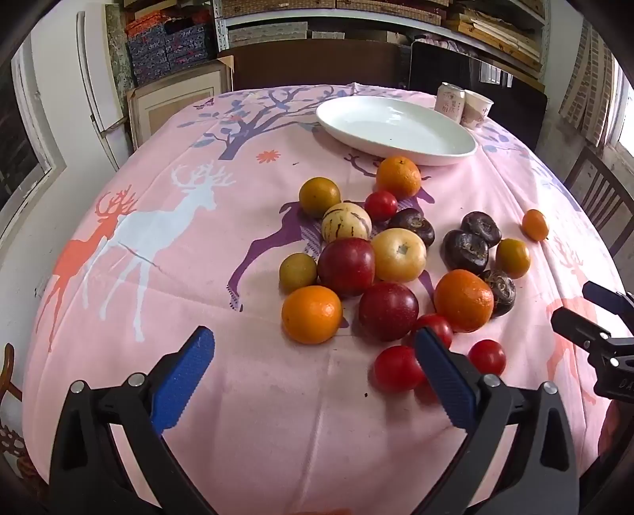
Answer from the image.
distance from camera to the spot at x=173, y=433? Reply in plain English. The image puts the spot at x=173, y=433 at a depth of 109 mm.
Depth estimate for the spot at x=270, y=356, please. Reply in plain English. The spot at x=270, y=356 appears at a camera distance of 148 mm.
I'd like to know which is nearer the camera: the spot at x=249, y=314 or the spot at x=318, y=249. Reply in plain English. Looking at the spot at x=249, y=314 and the spot at x=318, y=249, what sits nearer the lens is the spot at x=249, y=314.
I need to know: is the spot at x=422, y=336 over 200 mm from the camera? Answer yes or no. no
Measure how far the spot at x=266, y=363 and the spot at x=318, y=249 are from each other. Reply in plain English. A straight line from the spot at x=266, y=363 to the spot at x=318, y=249 would be 101 mm long.
